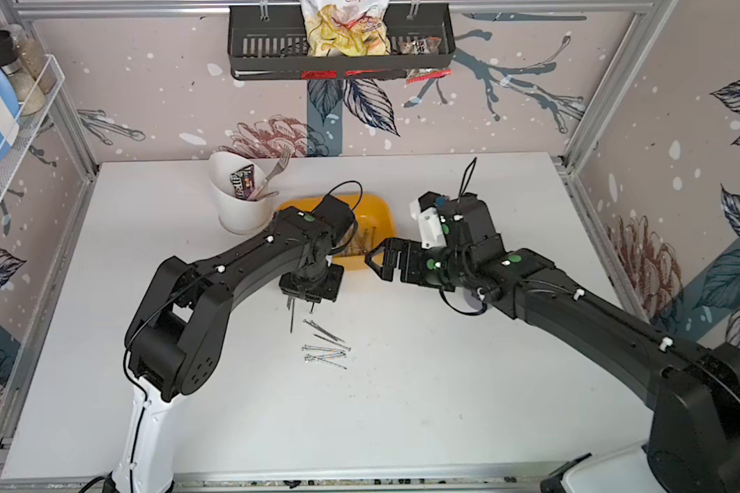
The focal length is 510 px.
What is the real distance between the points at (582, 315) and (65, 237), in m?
1.057
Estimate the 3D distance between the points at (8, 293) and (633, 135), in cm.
129.8
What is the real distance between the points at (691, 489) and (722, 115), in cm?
64.0
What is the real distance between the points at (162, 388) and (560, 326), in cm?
44.3
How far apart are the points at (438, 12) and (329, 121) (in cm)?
36.6
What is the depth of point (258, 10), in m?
0.929
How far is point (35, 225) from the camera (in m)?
1.164
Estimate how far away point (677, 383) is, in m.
0.438
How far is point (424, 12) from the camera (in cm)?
94.2
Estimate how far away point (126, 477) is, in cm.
62.3
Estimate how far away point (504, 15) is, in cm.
102.0
